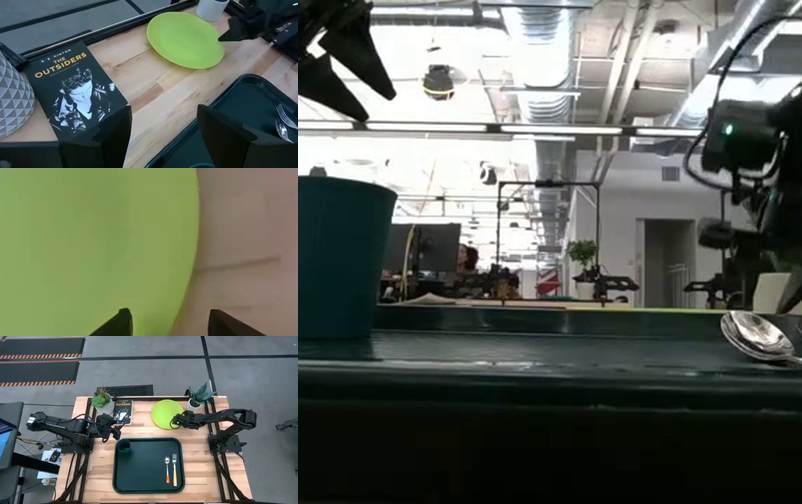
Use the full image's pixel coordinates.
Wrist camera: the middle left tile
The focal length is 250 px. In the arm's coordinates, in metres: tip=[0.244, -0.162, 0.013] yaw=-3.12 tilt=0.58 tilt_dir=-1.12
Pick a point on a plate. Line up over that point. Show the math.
Plate: at (32, 237)
Spot straight below the gripper: (182, 320)
Gap right in the image ≈ -0.093 m
Gap up in the image ≈ 0.052 m
Image right, in the arm's axes = (cos(yaw), sin(yaw)) = (cos(-3.12), sin(-3.12)) = (-1.000, -0.022)
Image up, in the arm's axes = (-sin(yaw), cos(yaw)) = (0.022, -1.000)
Move = gap right × image right + gap up × image up = -0.093 × (-1.000, -0.022) + 0.052 × (0.022, -1.000) = (0.094, -0.050) m
Target = tip + move = (0.244, -0.162) + (0.094, -0.050) = (0.338, -0.212) m
Length of the move = √(0.094² + (-0.050)²) = 0.106 m
Already lined up (within 0.02 m)? 0.106 ≥ 0.02, so no
